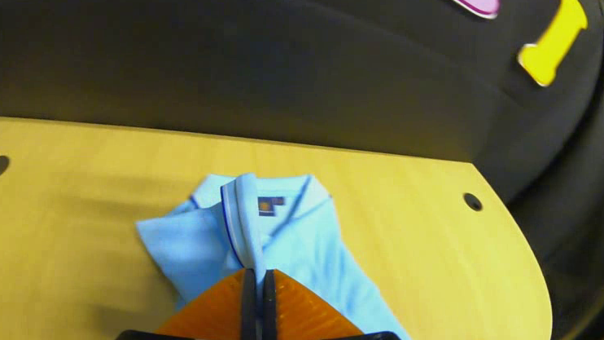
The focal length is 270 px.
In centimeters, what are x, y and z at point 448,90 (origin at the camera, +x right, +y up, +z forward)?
(22.1, 12.6, 32.6)

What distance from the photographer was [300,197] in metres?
0.328

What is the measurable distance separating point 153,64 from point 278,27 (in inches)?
5.58

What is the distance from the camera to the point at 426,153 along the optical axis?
477 mm

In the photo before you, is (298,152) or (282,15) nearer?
(282,15)

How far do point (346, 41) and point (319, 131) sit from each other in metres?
0.169

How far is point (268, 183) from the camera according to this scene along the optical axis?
13.08 inches

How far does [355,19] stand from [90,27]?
0.272 m

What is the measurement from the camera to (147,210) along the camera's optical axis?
25.1cm

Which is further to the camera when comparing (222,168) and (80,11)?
(222,168)

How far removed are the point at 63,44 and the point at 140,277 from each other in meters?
0.293

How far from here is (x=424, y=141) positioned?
437 mm

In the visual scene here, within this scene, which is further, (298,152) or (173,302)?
(298,152)

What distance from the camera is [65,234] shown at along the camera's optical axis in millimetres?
185

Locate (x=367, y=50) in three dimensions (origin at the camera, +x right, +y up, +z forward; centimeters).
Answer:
(8.0, 15.2, 26.3)

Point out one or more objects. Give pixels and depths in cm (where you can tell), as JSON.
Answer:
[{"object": "light blue polo shirt", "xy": [304, 250], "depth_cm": 26.9}, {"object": "wooden table", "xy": [27, 250]}]

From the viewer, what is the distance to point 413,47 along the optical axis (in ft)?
0.838

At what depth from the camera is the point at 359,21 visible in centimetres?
22.6
